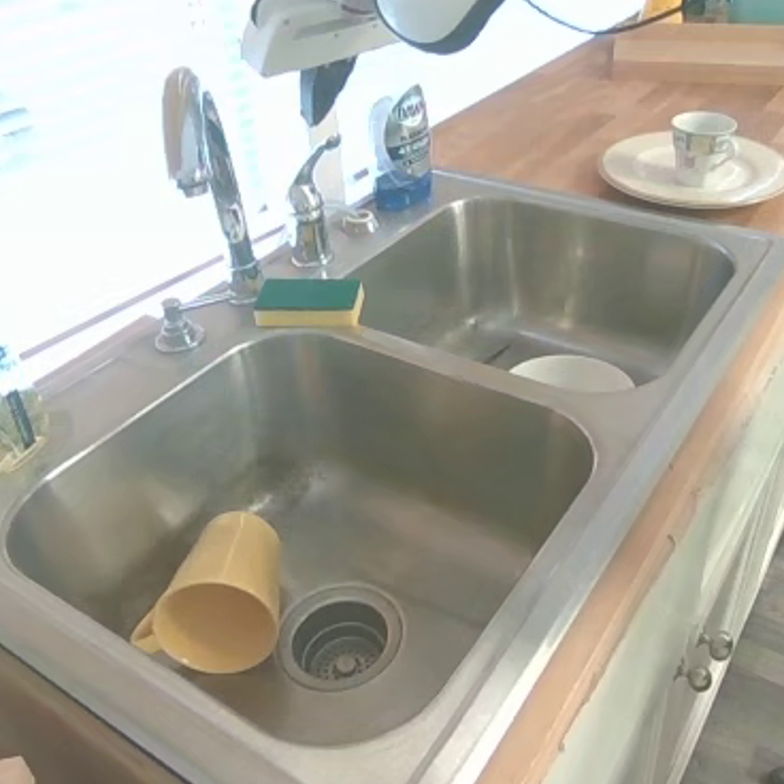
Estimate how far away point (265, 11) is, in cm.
69.5
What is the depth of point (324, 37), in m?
0.75
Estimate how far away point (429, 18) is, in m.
0.59
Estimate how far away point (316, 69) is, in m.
0.80
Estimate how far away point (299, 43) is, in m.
0.73
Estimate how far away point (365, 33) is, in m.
0.78
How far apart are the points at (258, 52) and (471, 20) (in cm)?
22.1
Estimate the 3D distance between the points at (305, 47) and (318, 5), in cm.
4.5
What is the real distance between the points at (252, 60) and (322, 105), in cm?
12.6
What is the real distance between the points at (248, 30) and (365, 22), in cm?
11.2
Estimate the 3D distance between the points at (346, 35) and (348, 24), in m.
0.01
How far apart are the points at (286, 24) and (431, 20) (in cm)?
17.0
